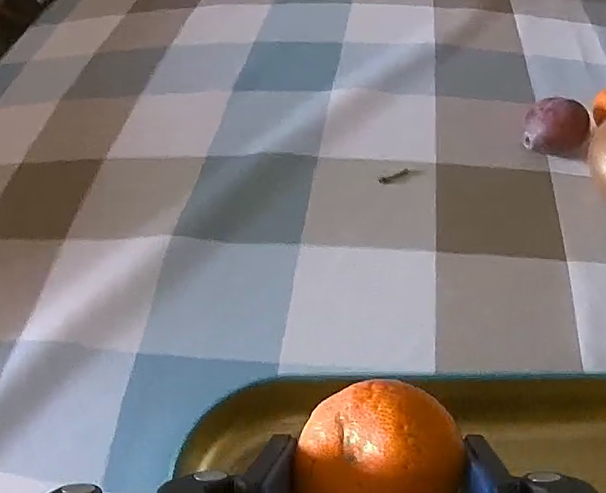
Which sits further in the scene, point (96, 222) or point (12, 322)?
point (96, 222)

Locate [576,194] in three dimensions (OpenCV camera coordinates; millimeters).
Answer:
(145, -30, 301)

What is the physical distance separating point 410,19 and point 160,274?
27.9 cm

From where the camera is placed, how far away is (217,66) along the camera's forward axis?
1.330 ft

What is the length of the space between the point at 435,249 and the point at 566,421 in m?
0.105

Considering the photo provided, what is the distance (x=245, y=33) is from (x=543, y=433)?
13.73 inches

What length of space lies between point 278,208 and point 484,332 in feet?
0.398

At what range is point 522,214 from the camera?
29.3 cm

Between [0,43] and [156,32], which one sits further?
[0,43]

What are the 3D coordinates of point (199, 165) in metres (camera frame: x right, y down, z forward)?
(-0.058, -0.046, 0.337)

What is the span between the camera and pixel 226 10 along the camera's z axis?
463 millimetres

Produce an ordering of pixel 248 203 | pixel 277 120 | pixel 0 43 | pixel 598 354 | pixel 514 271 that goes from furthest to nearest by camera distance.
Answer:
pixel 0 43, pixel 277 120, pixel 248 203, pixel 514 271, pixel 598 354

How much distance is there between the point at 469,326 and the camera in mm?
252

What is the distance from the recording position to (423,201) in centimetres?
30.3

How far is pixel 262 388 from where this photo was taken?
20.3 centimetres

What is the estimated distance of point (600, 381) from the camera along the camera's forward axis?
0.194 metres

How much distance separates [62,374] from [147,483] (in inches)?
2.73

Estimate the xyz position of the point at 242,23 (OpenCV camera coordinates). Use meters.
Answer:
(-0.050, -0.171, 0.445)

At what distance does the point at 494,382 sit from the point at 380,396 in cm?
8.2

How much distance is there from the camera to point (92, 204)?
0.325 meters

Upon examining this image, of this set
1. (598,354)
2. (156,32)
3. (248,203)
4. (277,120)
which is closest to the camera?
(598,354)

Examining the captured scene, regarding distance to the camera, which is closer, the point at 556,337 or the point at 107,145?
the point at 556,337

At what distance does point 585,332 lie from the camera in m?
0.245
